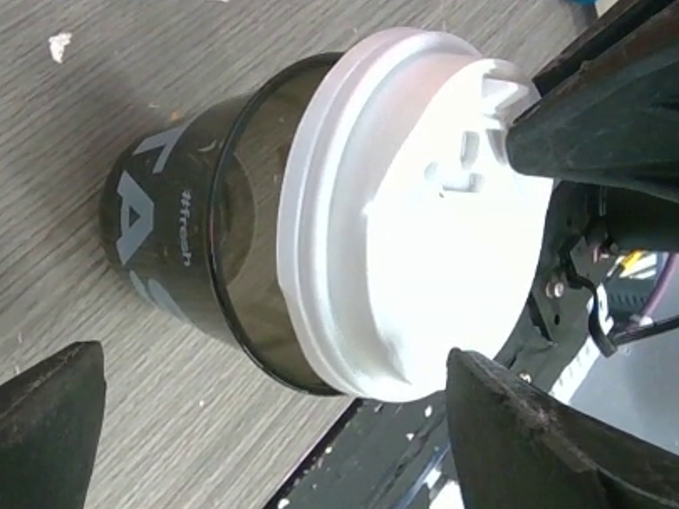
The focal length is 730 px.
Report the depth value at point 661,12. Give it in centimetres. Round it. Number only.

14

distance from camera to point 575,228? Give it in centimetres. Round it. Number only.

43

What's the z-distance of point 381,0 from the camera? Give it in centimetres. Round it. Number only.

32

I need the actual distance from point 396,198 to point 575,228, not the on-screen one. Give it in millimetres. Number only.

305

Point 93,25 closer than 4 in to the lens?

no

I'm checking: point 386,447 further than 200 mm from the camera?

yes

